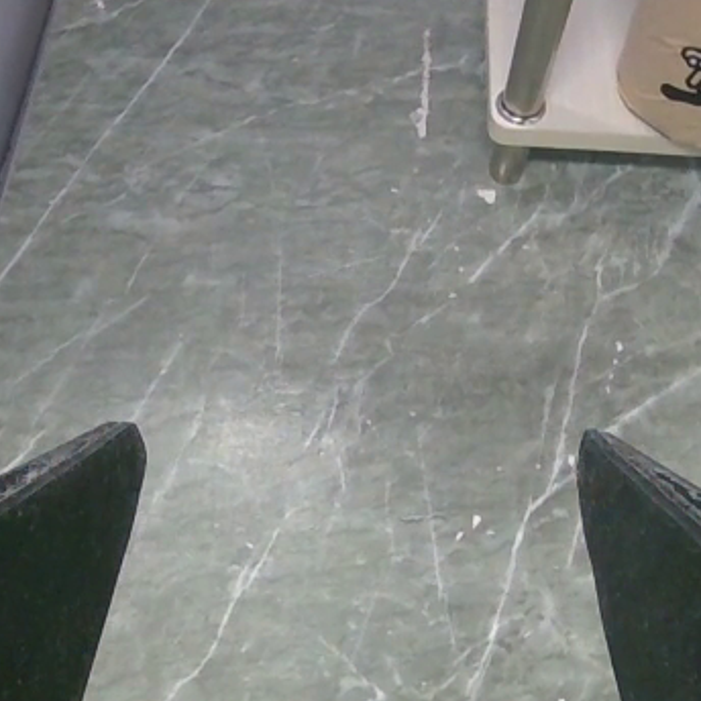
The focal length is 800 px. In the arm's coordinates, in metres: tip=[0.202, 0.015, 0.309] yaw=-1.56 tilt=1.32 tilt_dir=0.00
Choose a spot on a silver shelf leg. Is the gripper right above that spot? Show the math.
Silver shelf leg: at (510, 104)
Spot straight below the gripper: (363, 635)
Error right in the picture: about 0.081 m
Error up in the picture: about 0.298 m
Picture right, in the arm's axes = (cos(yaw), sin(yaw)) = (cos(-1.56), sin(-1.56)) = (0.011, -1.000)
Picture up, in the arm's axes = (-sin(yaw), cos(yaw)) = (1.000, 0.011)
Move = error right * picture right + error up * picture up = 0.081 * (0.011, -1.000) + 0.298 * (1.000, 0.011) = (0.299, -0.078) m
New position = tip + move = (0.202, 0.015) + (0.299, -0.078) = (0.501, -0.063) m
Distance to move = sqrt(0.299^2 + (-0.078)^2) = 0.309 m
Lined up (within 0.02 m)? 0.309 >= 0.02, so no
